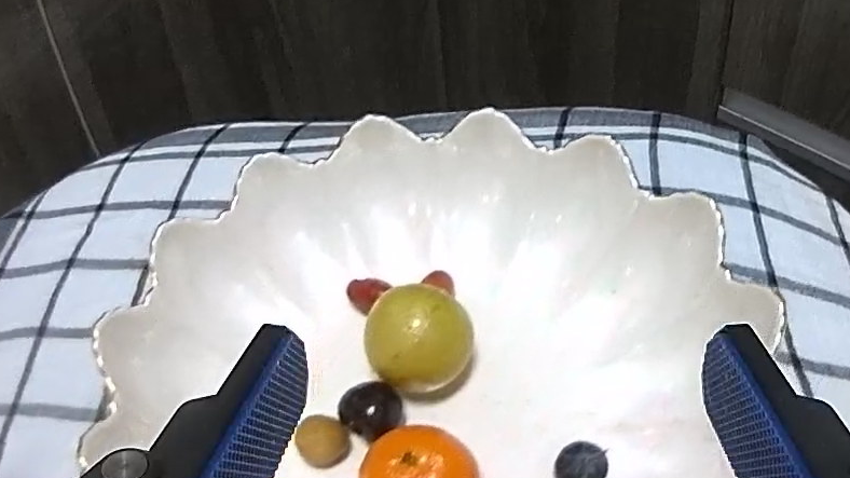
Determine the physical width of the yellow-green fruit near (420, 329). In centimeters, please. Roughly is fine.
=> Around 5 cm, I'd say.
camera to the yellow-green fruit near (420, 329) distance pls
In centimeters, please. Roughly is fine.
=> Looks like 27 cm.
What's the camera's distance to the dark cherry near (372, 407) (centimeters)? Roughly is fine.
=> The depth is 26 cm.
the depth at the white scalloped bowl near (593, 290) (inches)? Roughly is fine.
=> The camera is 13 in from the white scalloped bowl near (593, 290).
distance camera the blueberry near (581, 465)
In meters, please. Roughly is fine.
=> Somewhere near 0.24 m.
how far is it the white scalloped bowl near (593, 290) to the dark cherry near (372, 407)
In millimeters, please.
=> Looks like 123 mm.
